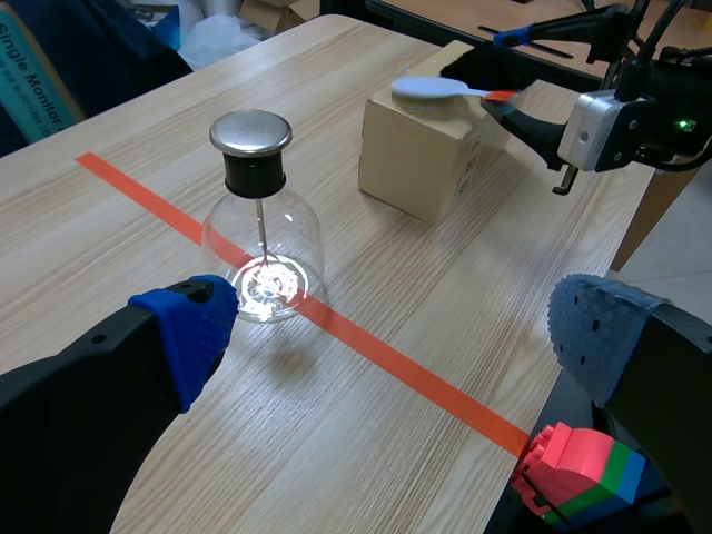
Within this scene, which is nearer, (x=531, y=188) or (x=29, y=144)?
(x=531, y=188)

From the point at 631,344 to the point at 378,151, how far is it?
0.364 meters

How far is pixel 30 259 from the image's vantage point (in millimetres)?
390

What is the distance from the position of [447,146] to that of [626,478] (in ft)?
0.897

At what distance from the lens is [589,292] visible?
0.321ft

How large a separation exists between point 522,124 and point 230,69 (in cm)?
46.2

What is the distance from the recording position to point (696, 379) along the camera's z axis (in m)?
0.073

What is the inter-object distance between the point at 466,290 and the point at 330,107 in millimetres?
332

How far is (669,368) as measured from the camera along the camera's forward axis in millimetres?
79

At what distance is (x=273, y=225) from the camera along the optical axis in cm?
30.3

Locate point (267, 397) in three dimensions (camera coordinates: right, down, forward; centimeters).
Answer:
(-6.7, 8.8, 31.9)

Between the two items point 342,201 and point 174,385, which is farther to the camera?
point 342,201

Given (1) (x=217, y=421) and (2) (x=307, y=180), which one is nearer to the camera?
(1) (x=217, y=421)

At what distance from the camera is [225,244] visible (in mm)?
307

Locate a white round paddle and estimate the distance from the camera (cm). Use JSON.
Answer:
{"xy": [435, 90], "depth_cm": 38.3}

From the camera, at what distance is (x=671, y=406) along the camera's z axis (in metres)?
0.079

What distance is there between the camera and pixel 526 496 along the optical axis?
308 millimetres

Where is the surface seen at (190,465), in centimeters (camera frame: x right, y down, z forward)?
(-11.2, 12.5, 28.7)
